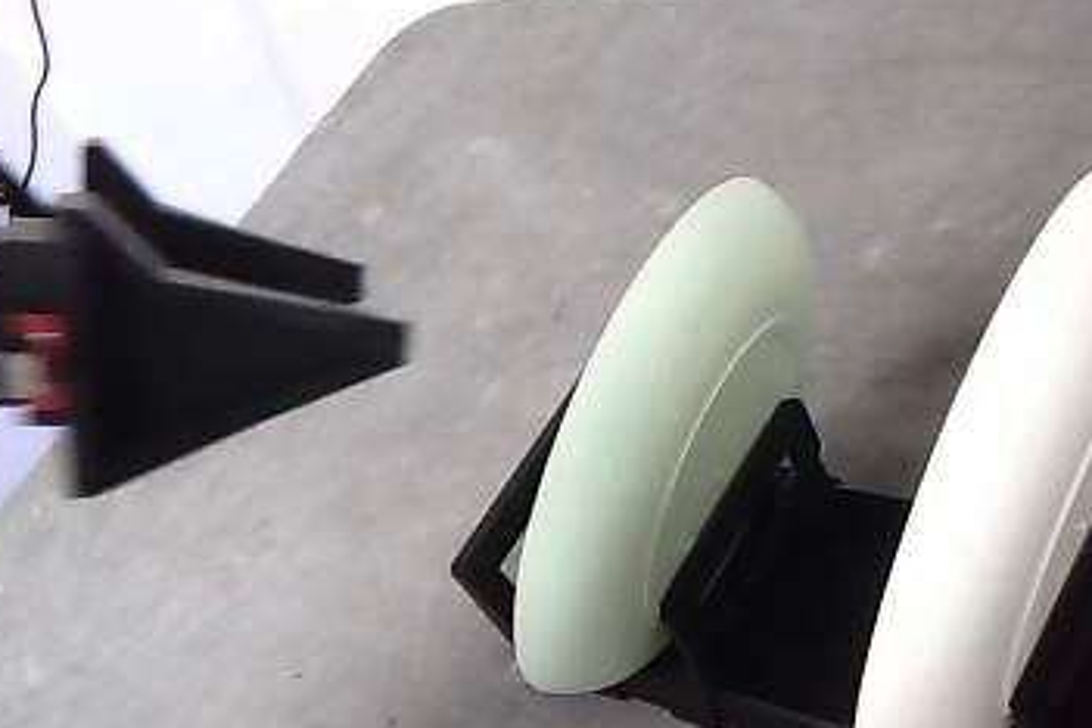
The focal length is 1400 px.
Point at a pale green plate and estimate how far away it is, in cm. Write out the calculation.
Position in the image: (692, 365)
Opposite edges: (533, 682), (782, 201)
Size in pixels = √((782 − 533)² + (682 − 201)²) = 542 px
Actual size ≈ 18.0 cm
Depth = focal length × actual size / size in pixels = 1400 × 18.0 / 542 = 46.5 cm
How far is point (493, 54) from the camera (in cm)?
98.2
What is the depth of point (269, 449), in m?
0.812
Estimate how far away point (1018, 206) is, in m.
0.655
